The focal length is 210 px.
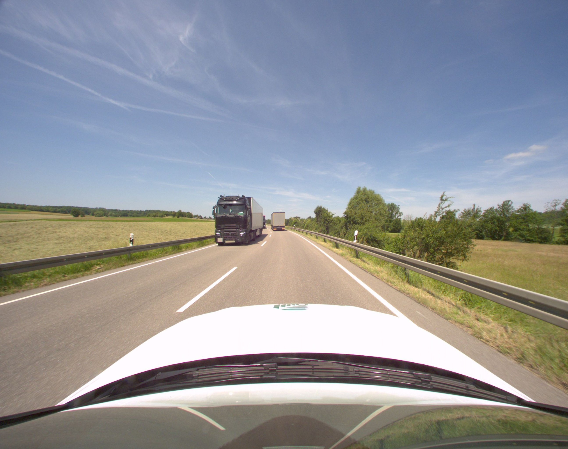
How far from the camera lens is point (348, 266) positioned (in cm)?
764

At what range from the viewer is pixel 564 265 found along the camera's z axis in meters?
22.4

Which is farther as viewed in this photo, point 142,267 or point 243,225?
point 243,225

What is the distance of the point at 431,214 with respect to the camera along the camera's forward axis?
11047mm

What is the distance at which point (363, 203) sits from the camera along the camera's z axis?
65.3 meters

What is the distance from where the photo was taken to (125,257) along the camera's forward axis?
9111mm

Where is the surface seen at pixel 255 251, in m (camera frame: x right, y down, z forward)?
(-1.93, 1.62, 12.52)

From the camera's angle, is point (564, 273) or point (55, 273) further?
point (564, 273)

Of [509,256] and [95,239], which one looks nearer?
[509,256]

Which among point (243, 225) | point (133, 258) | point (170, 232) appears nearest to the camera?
point (133, 258)

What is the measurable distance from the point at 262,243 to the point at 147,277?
11.5 m

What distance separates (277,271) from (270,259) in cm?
255

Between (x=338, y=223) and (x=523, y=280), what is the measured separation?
21.0 meters

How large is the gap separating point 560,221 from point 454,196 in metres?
106

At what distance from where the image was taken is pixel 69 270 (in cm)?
810

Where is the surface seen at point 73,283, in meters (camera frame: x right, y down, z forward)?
(-5.90, 1.63, 5.85)

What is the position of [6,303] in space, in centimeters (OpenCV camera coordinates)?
(-575, 162, 434)

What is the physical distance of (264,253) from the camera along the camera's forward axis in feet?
38.0

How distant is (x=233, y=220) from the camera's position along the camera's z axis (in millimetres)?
17042

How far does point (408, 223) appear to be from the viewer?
1459 centimetres

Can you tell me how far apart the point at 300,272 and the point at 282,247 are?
7.26m

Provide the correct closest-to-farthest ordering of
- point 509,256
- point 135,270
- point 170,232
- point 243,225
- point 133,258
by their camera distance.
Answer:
1. point 135,270
2. point 133,258
3. point 243,225
4. point 509,256
5. point 170,232

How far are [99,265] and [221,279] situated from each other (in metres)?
5.53
